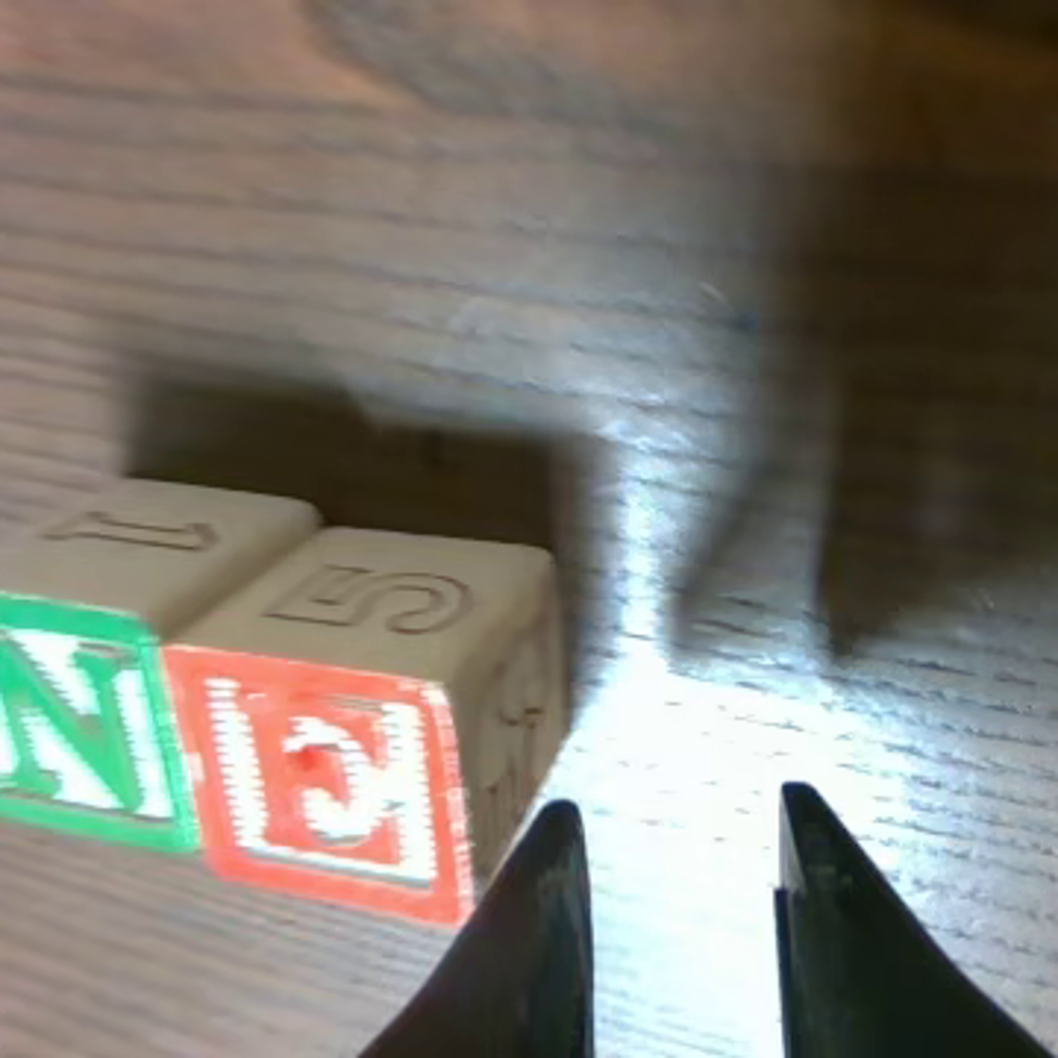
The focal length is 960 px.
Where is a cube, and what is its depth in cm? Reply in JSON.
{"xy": [48, 618], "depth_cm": 9.4}
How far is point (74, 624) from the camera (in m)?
0.093
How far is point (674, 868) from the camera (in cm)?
12.6
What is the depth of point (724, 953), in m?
0.130
